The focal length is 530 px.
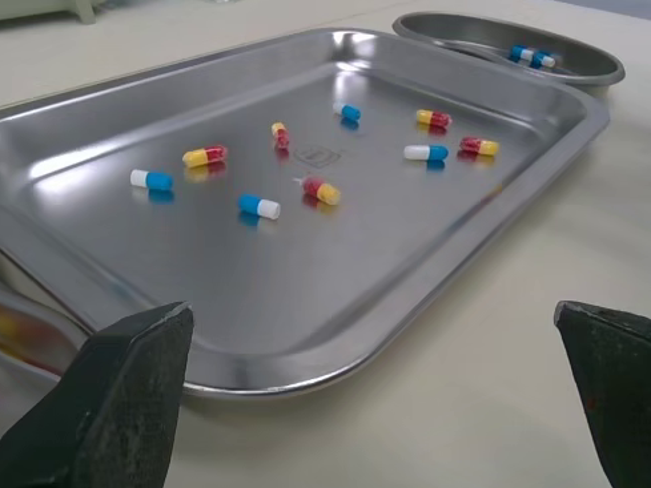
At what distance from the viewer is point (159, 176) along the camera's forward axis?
23.9cm

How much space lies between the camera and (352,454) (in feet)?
0.455

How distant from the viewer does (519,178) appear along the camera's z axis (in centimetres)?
22.4

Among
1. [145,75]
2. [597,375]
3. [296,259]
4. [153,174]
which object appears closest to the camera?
[597,375]

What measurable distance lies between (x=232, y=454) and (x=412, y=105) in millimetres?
264

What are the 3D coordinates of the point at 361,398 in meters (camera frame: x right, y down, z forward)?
(0.011, 0.046, 0.153)

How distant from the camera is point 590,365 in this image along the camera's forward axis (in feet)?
0.288

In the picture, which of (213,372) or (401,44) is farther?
(401,44)

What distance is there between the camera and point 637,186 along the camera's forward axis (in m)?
0.272

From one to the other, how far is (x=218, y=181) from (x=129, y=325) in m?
0.173

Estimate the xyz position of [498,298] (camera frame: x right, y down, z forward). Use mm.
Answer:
(64, 20, 193)

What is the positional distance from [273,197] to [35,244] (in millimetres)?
102

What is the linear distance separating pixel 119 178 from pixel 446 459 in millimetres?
189

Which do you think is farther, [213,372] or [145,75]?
[145,75]

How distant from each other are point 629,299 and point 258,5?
0.452 meters

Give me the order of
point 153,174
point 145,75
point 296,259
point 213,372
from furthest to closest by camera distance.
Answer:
point 145,75, point 153,174, point 296,259, point 213,372

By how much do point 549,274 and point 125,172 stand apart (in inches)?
7.63

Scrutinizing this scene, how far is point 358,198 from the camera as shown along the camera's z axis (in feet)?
0.803

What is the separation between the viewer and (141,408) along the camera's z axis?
7.5 cm

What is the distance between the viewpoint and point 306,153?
27.8 cm

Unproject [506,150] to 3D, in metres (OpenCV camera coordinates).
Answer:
(0.102, -0.052, 0.295)

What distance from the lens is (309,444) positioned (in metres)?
0.140

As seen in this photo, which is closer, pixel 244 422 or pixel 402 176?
pixel 244 422
